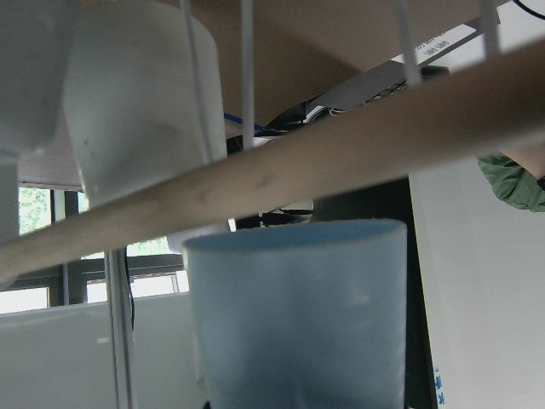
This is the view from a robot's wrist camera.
How far away from the viewer does the spot at (196, 292) sit, in cm? Use a full sentence.
Answer: The camera's distance to the spot at (196, 292) comes out to 11.3 centimetres.
Depth reading at the spot at (386, 294), in cm? Use a full sentence.
Answer: The camera's distance to the spot at (386, 294) comes out to 11.1 centimetres.
Distance from camera to the spot at (106, 83): does it exceed 30 centimetres? (Y/N)
Answer: N.
I'd like the distance from the camera to the spot at (353, 274). Use cm. Use a full sentence.
Answer: From the viewpoint of this photo, the spot at (353, 274) is 10.3 centimetres away.
Tell me the distance from the viewpoint to the spot at (322, 348). Use cm. Use a full sentence.
Answer: The camera is separated from the spot at (322, 348) by 10.3 centimetres.
Depth to the spot at (364, 293), please. Use cm. Use a full sentence.
Answer: The camera's distance to the spot at (364, 293) comes out to 10.5 centimetres.
